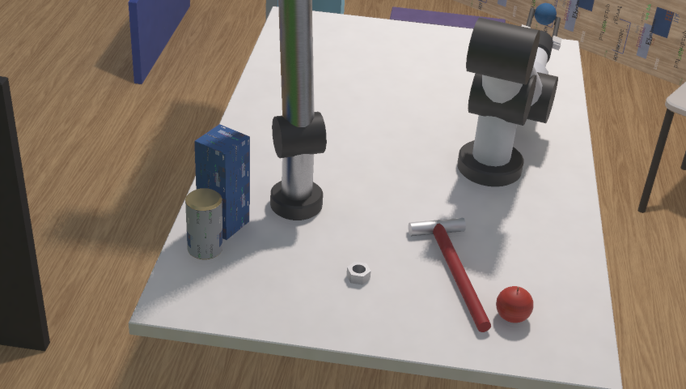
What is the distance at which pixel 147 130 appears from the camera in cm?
386.2

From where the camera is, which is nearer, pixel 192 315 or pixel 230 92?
pixel 192 315

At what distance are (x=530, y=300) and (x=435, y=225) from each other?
0.917 feet

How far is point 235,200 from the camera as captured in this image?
1.87 meters

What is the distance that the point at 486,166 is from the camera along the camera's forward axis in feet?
6.87

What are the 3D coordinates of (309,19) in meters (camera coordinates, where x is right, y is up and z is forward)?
(-0.061, 0.316, 1.795)

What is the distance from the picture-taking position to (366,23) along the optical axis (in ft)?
8.83

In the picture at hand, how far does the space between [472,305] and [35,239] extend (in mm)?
1972

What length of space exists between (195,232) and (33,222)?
1732mm

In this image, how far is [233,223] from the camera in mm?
1896

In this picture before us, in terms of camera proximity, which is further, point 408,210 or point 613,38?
point 613,38

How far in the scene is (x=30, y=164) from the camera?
11.898 feet

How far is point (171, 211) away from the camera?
11.321ft

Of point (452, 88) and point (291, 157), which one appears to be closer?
point (291, 157)

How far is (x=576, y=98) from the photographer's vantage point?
2423 mm

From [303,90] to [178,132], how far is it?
2102mm

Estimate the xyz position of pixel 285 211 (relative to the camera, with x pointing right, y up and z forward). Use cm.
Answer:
(-11.2, -3.3, 194.8)
